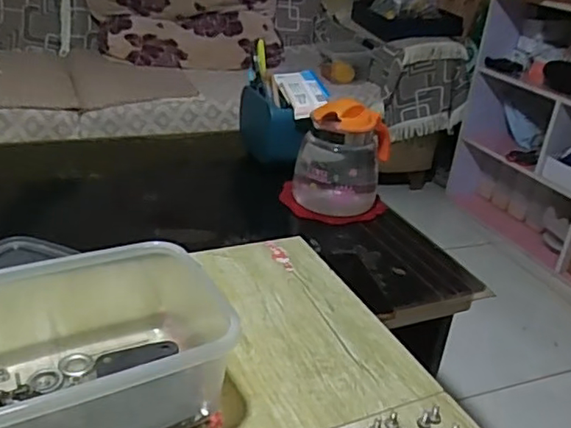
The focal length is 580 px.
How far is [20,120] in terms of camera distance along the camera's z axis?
5.018ft

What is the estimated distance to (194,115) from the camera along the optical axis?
1.681 metres

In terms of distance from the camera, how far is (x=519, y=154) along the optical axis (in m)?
1.843

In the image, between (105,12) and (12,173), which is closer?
(105,12)

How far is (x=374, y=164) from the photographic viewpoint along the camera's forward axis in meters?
1.010

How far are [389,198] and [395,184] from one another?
72 mm

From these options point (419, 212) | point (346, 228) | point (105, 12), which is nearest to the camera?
point (346, 228)

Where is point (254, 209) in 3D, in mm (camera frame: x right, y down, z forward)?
(-67, -11, 1275)

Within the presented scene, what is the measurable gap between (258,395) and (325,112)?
1.877ft

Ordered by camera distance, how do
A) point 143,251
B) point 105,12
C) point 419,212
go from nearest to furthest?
point 143,251 → point 105,12 → point 419,212

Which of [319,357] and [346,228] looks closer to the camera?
[319,357]

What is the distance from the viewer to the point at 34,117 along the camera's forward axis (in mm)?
1540

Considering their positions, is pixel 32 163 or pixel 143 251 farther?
pixel 32 163

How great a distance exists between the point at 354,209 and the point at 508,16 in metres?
1.092

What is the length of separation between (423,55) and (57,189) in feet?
5.301

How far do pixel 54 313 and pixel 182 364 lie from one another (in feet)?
0.691

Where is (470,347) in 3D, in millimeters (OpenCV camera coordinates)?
(560, 404, 1730)

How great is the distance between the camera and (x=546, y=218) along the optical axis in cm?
179.3

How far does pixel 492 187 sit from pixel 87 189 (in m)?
1.673

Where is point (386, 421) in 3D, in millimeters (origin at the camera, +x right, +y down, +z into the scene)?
(84, 173, 478)

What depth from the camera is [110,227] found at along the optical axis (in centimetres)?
261.2

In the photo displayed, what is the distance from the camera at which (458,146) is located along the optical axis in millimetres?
2034

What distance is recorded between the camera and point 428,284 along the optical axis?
2.841ft
